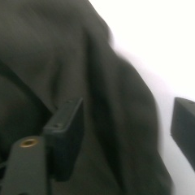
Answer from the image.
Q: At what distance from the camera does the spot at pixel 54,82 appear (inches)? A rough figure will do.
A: 7 inches
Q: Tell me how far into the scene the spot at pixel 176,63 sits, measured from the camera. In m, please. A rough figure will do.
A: 0.24 meters
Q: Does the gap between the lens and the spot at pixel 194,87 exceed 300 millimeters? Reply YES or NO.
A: NO
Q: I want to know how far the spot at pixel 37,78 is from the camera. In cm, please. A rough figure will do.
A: 17 centimeters
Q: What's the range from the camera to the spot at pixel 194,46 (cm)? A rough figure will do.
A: 25 centimeters
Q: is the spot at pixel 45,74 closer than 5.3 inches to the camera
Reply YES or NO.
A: NO
